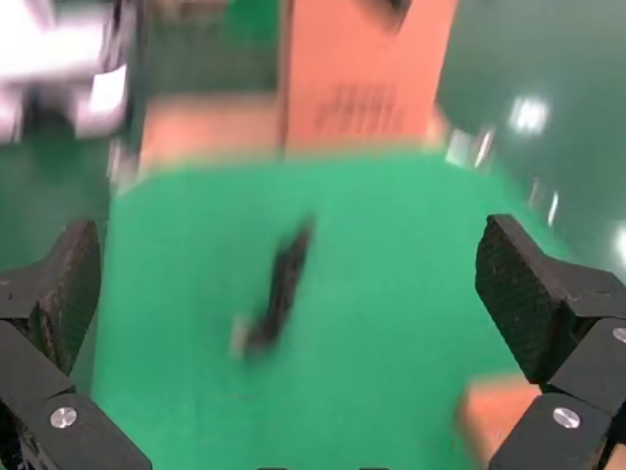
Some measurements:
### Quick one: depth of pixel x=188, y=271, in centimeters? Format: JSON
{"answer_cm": 67.0}

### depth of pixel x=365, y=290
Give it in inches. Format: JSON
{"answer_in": 26.4}

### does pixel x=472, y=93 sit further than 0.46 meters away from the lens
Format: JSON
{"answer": true}

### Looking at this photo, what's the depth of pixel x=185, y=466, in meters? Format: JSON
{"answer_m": 0.520}

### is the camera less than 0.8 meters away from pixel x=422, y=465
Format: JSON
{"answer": true}

